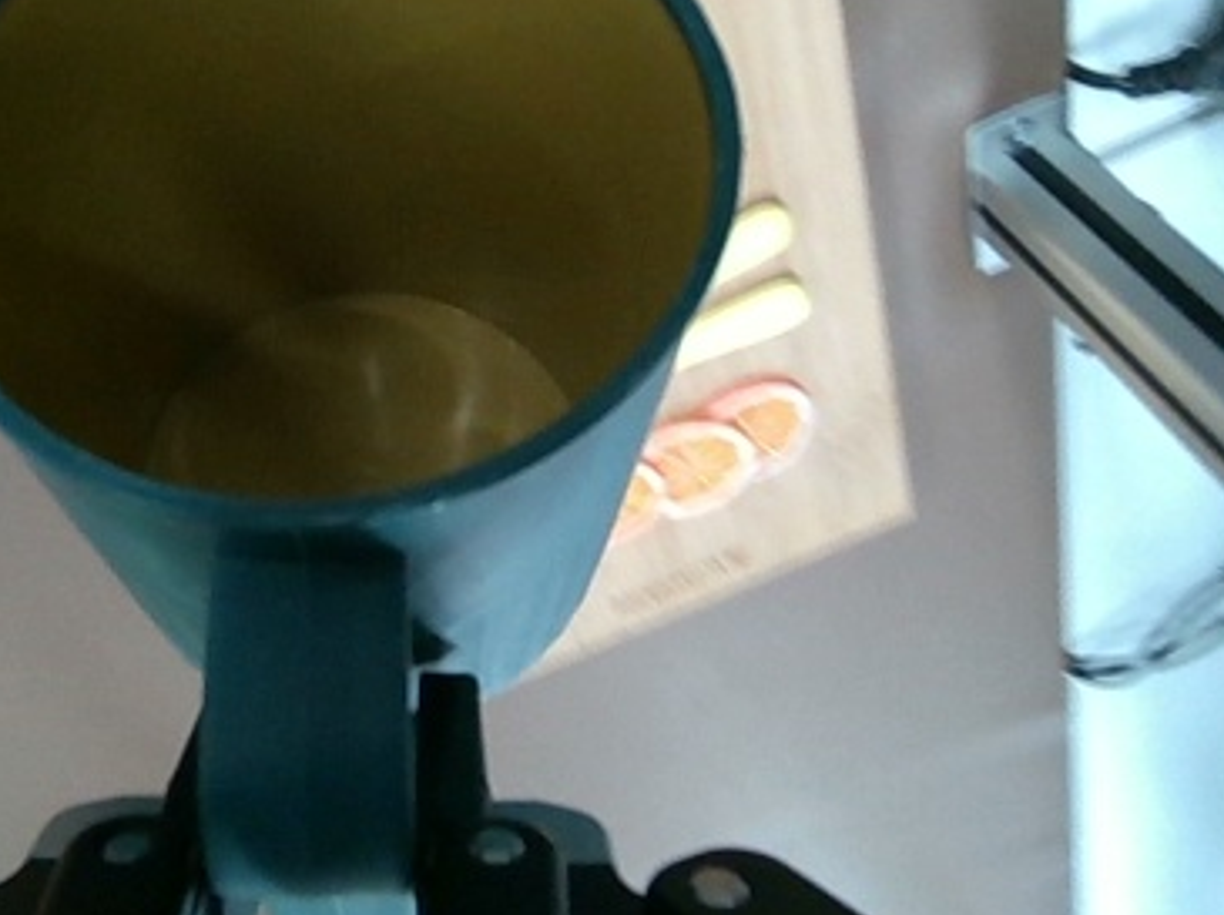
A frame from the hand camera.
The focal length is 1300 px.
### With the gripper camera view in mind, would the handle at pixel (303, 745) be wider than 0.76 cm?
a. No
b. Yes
b.

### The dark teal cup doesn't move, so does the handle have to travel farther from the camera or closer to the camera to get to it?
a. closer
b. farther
b.

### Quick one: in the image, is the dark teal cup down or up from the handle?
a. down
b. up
b.

